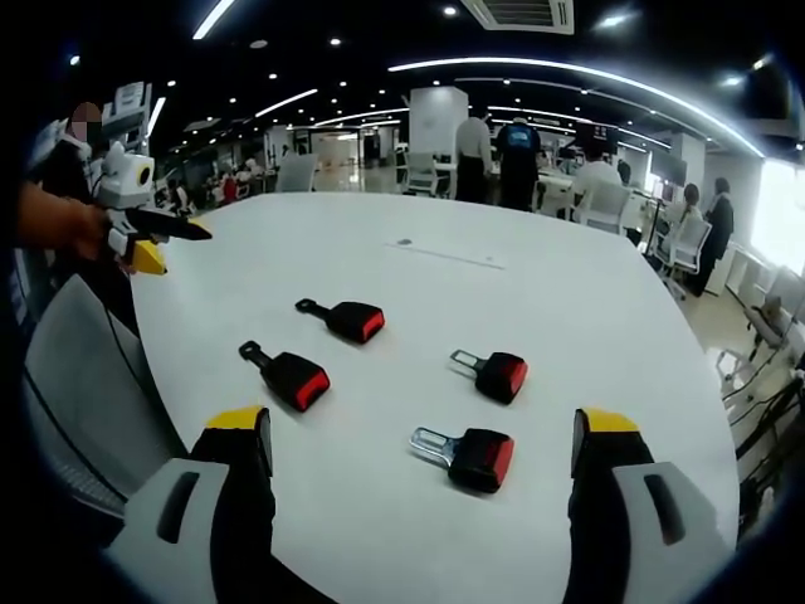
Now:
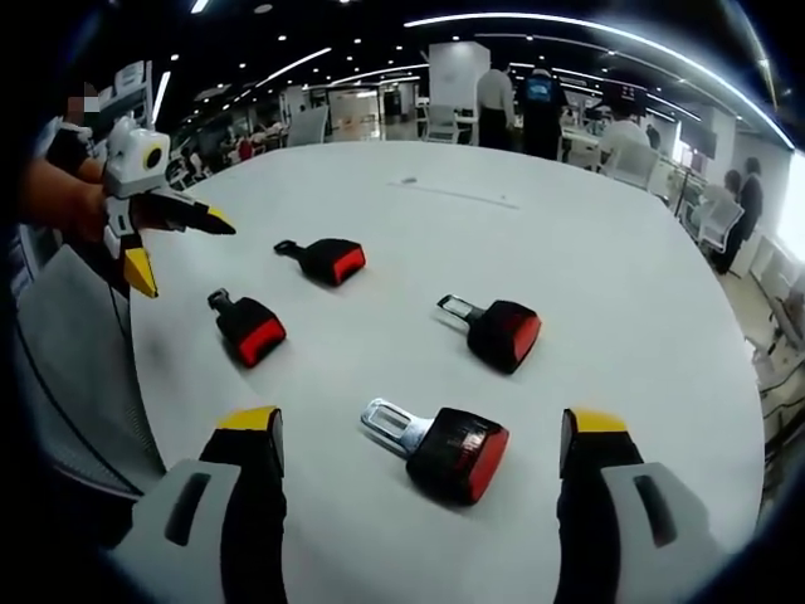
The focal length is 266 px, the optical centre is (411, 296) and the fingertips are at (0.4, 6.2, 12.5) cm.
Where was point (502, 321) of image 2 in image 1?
[500, 367]
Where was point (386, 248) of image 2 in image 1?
[397, 309]
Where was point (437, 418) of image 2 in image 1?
[465, 436]
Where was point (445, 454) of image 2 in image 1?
[475, 457]
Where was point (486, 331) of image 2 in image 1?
[489, 375]
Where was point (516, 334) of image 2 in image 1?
[511, 376]
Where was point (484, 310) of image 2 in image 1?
[486, 360]
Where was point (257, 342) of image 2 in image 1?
[308, 392]
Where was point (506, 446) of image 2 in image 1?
[513, 449]
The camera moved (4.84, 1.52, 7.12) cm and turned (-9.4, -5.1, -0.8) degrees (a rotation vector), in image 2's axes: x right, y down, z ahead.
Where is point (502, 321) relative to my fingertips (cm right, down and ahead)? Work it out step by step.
Match in image 1: (500, 367)
Lens distortion: too large to triangulate
Depth: about 19.4 cm
Right of the camera: about 6.9 cm
Down from the camera: about 1.9 cm
Offset = (right, down, depth) - fingertips = (6.9, 1.9, 19.4) - (0.4, 6.2, 12.5) = (6.5, -4.3, 6.9) cm
Would closing now pinch that exact spot? no
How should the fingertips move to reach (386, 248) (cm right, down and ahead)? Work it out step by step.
Match in image 1: (397, 309)
Lens distortion: small
Without the rotation = (397, 309) rotated by (9.4, 5.1, 0.8) degrees = (421, 265)
Disparity in x = 421 - 386 = 35 px
Pixels from centre = 421 - 411 = 10 px
Depth = (focal length * move right - pixels from centre * move ahead) / disparity = (266 * 4.84 - 10 * 7.12) / 35 = (1287.44 - 71.2) / 35 = 1216.24 / 35 = 34.7 cm
Right of the camera = (x - centre x) * depth / focal length = (386 - 411) * 34.7 / 266 = -3.3 cm
Down from the camera = (y - centre y) * depth / focal length = (248 - 296) * 34.7 / 266 = -6.3 cm
Offset = (right, down, depth) - fingertips = (-3.3, -6.3, 34.7) - (0.4, 6.2, 12.5) = (-3.7, -12.5, 22.2) cm
Would closing now pinch that exact spot? no
